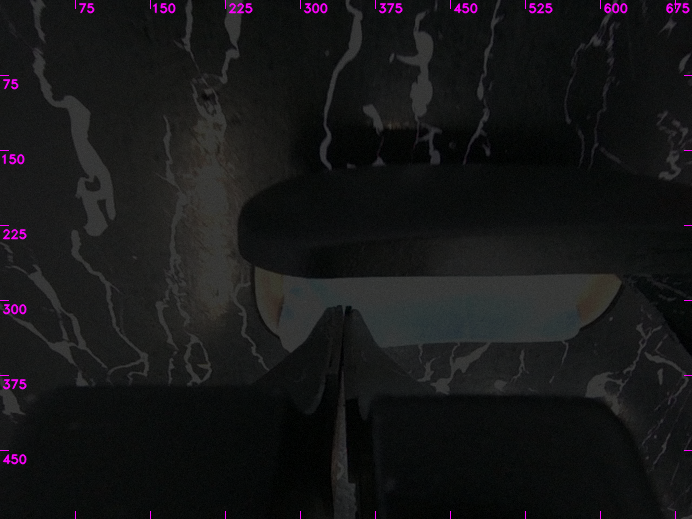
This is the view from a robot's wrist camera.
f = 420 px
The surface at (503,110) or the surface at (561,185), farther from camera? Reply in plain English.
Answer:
I think the surface at (503,110).
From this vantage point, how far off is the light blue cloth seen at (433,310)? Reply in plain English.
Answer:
Looks like 17.4 cm.
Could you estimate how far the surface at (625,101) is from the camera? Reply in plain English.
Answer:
16.6 cm or so.
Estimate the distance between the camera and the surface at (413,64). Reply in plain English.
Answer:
Around 15.5 cm.
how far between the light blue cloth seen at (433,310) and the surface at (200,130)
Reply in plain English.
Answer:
They're about 11.5 cm apart.
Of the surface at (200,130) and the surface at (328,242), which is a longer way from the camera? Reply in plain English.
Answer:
The surface at (200,130), it's more distant.
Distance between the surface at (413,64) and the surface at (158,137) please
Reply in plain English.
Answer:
Roughly 9.9 cm.
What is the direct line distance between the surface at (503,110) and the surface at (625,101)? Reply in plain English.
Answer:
It's about 5.0 cm.
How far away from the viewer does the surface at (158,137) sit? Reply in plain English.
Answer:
Looks like 15.8 cm.
